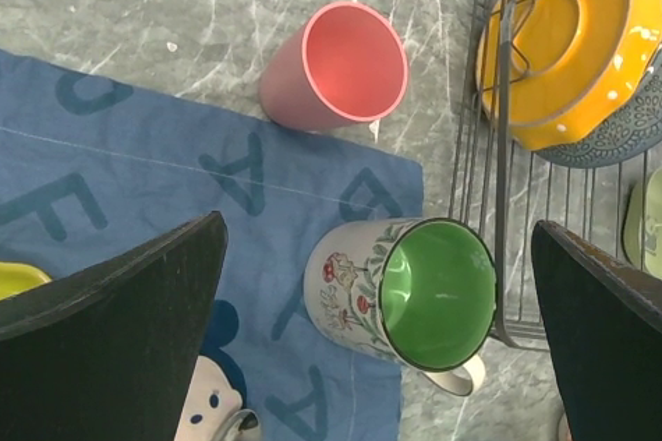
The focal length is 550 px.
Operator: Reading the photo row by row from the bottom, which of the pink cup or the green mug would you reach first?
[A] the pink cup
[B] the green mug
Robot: B
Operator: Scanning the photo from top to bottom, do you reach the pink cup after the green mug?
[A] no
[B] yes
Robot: A
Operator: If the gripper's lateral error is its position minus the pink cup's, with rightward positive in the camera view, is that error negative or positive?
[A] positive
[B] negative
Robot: A
